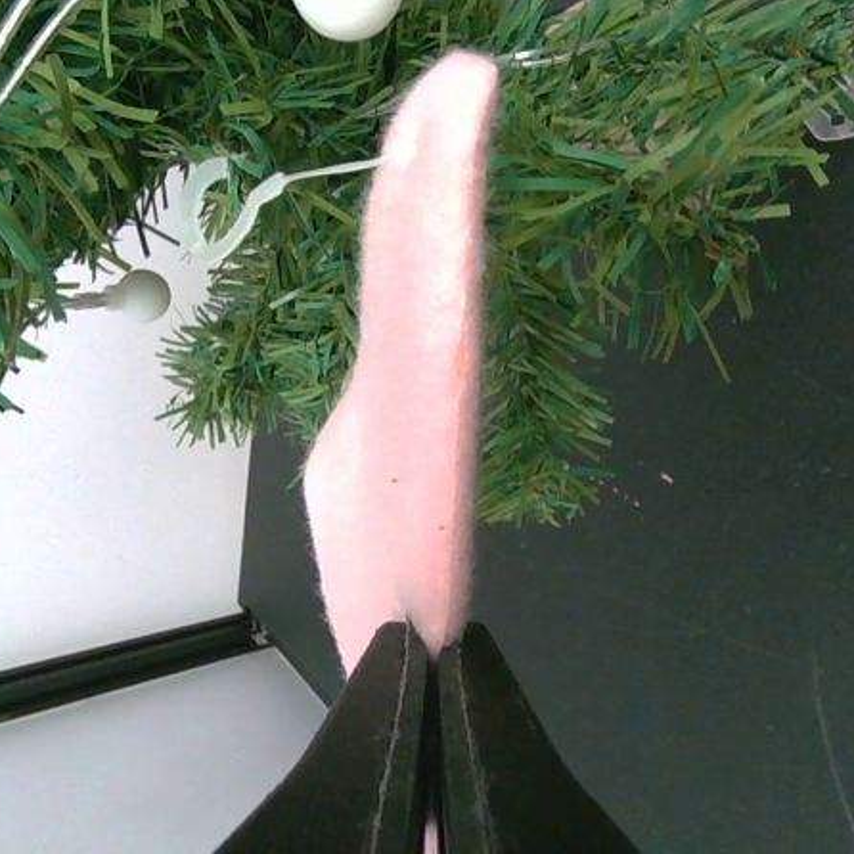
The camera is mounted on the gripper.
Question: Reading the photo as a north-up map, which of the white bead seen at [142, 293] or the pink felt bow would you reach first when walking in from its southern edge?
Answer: the pink felt bow

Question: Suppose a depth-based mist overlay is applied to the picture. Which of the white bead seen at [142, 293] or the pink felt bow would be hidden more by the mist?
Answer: the white bead

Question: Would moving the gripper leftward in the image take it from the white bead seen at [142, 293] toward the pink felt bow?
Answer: no

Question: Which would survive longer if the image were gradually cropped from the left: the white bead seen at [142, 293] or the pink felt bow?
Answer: the pink felt bow

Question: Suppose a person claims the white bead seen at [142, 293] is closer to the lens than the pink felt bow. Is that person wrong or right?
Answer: wrong

